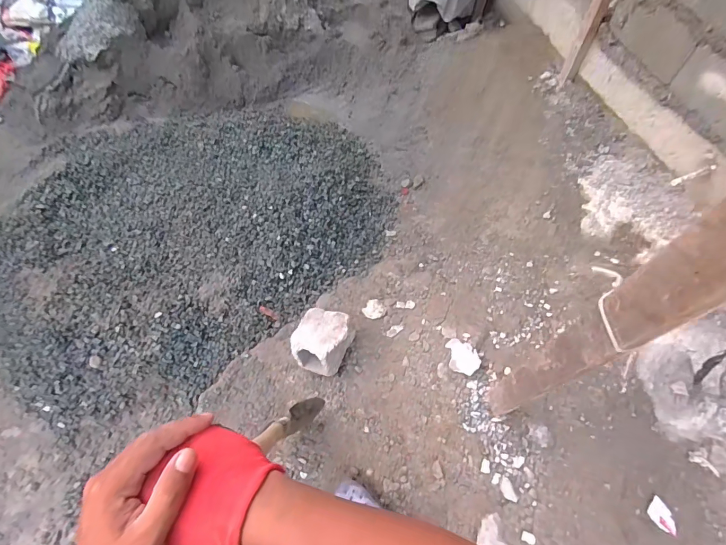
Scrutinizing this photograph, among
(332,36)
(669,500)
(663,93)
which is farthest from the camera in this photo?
(332,36)

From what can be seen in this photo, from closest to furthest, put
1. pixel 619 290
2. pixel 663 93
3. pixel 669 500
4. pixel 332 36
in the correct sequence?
pixel 619 290
pixel 669 500
pixel 663 93
pixel 332 36

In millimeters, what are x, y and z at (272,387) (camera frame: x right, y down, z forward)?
(-319, 405, 1386)

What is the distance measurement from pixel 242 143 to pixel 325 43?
75.7 cm

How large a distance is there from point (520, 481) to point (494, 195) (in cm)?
112.2

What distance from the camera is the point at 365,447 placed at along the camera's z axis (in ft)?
4.154

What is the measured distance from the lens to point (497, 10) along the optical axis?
2032 mm

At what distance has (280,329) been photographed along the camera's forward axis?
1526 millimetres

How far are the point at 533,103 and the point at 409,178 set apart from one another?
2.128 feet

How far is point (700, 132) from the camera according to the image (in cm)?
134.9

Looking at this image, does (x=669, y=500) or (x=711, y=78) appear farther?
(x=711, y=78)

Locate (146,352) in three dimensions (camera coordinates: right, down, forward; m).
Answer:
(-0.789, 0.292, 1.426)

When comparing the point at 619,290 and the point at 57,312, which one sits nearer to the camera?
the point at 619,290

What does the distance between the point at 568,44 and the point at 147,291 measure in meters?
2.038

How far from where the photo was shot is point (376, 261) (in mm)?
1688

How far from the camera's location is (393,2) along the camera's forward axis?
7.084 ft

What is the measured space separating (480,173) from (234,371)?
1.355 m

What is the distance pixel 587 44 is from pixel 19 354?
8.305 ft

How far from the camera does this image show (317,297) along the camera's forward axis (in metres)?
1.592

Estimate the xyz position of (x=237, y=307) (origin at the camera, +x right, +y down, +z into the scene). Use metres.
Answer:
(-0.490, 0.137, 1.533)

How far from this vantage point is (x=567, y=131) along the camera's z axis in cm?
171.8

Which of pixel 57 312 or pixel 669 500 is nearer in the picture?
pixel 669 500

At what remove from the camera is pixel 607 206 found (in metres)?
1.528
